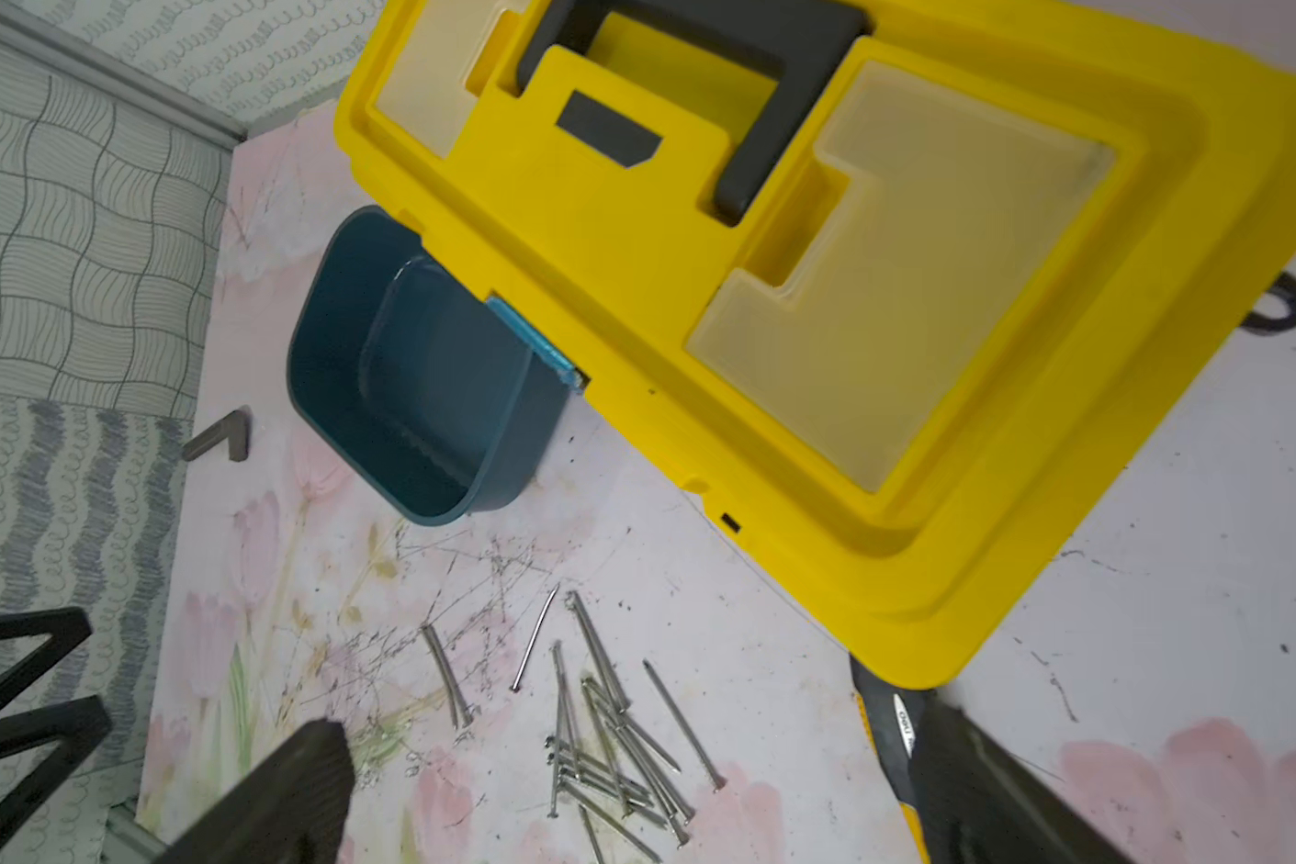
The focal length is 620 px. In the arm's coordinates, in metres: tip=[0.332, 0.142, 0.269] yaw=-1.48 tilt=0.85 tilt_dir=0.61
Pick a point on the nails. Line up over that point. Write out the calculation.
Nails: at (610, 753)
Spot straight below the gripper: (882, 620)
Offset right in the picture ≈ -0.163 m
Offset up in the picture ≈ -0.080 m
Picture right, in the arm's axes = (cos(yaw), sin(yaw)) = (cos(-1.48), sin(-1.48)) = (0.091, -0.996)
Picture up, in the arm's axes = (-sin(yaw), cos(yaw)) = (0.996, 0.091)
Move = offset right · picture right + offset up · picture up = -0.163 · (0.091, -0.996) + (-0.080) · (0.996, 0.091) = (-0.095, 0.155) m
New position = tip + move = (0.332, 0.142) + (-0.095, 0.155) = (0.237, 0.297) m
Length of the move = √((-0.095)² + 0.155²) = 0.182 m
Lined up to begin with (within 0.02 m)? 0.182 ≥ 0.02, so no
